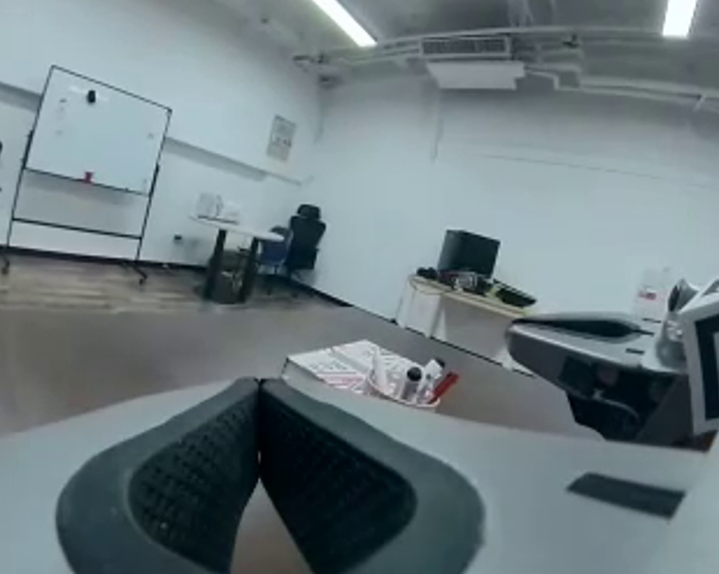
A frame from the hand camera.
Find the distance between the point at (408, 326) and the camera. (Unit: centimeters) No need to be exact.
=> 412
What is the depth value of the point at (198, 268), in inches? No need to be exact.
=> 151
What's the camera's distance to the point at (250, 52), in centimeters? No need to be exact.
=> 332
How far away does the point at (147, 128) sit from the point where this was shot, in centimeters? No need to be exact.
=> 254
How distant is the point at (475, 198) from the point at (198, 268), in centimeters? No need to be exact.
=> 325
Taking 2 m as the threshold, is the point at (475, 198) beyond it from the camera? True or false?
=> True.
